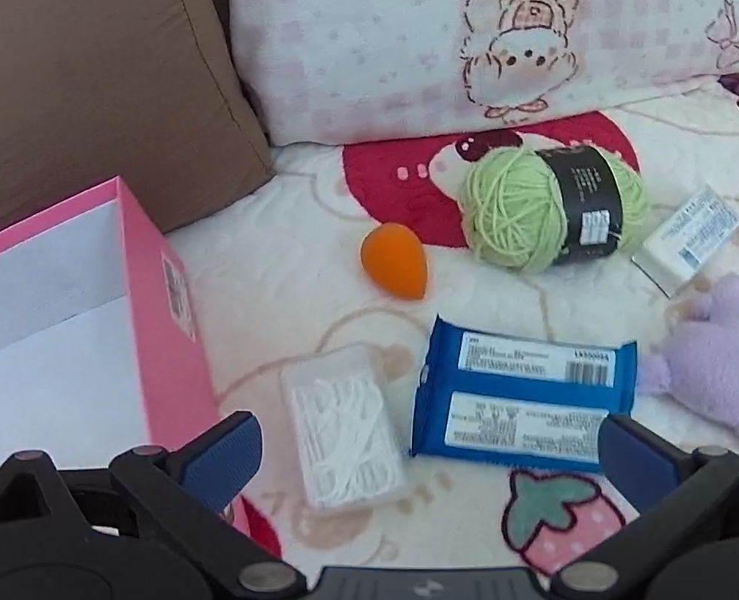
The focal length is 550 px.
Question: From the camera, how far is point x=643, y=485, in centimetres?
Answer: 10.6 cm

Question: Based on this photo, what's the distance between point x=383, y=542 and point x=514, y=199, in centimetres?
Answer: 20.9 cm

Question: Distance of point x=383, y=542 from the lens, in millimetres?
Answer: 286 mm

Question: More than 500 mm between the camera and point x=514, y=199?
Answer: no

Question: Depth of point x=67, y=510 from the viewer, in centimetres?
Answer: 7.3 cm

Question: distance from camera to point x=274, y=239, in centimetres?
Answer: 38.5 cm

